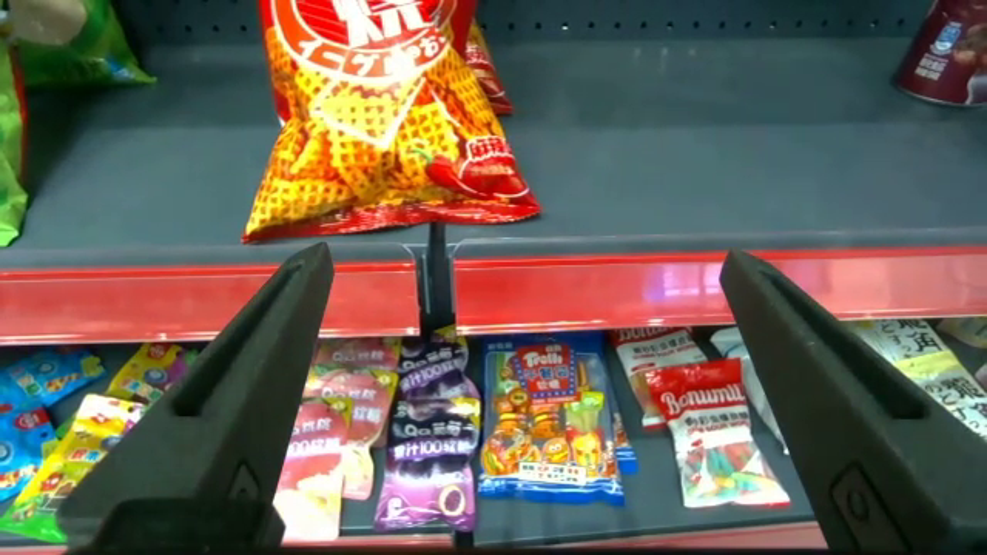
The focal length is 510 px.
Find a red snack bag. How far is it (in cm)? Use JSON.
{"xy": [697, 390], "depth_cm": 65.2}
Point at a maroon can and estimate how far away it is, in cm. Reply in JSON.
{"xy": [941, 76], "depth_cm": 37.6}
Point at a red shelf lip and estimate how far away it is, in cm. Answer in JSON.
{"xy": [540, 293], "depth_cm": 26.3}
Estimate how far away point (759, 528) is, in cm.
58.2
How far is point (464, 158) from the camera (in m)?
0.25
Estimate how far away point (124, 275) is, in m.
0.26
